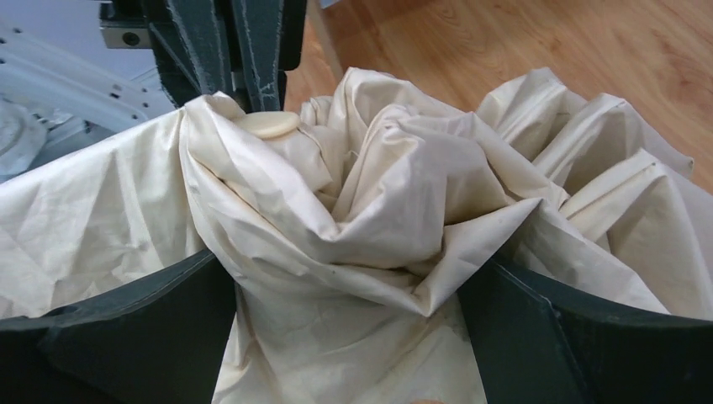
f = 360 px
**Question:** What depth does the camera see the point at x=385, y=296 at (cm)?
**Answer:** Looks like 8.8 centimeters.

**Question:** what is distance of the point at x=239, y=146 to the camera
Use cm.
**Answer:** The point at x=239, y=146 sits about 8.7 centimeters away.

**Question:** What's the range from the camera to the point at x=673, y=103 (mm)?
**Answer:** Roughly 444 millimeters.

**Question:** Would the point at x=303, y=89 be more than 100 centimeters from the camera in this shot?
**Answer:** no

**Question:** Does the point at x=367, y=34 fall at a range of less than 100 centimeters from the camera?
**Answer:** yes

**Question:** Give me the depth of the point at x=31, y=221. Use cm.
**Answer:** That's 11.3 centimeters.

